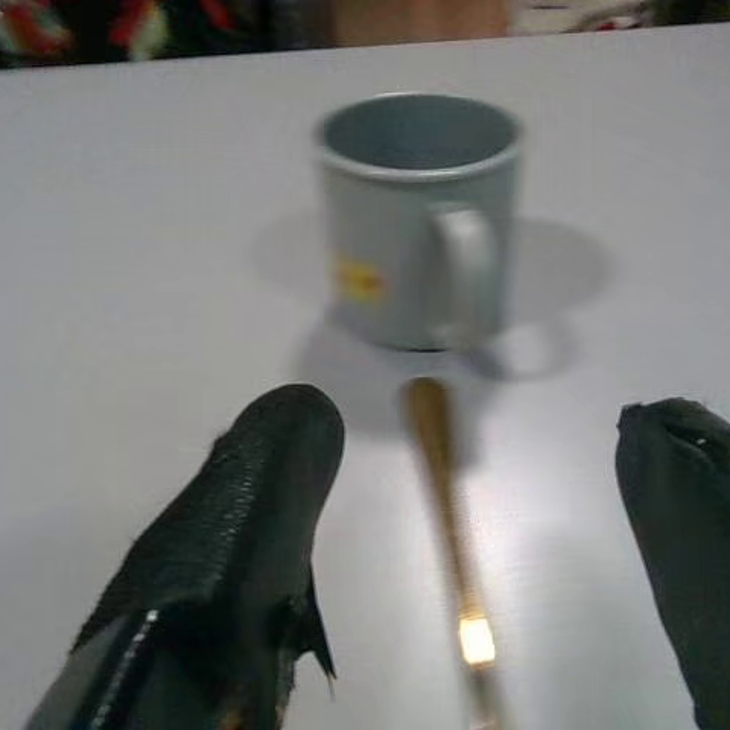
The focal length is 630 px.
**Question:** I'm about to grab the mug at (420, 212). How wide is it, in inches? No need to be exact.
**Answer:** 3 inches

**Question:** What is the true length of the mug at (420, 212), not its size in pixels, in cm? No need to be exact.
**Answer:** 11 centimetres

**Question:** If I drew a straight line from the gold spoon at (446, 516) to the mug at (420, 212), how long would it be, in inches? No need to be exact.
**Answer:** 4 inches

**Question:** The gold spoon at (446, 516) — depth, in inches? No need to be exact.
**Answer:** 8 inches

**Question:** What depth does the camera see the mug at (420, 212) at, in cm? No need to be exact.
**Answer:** 21 centimetres

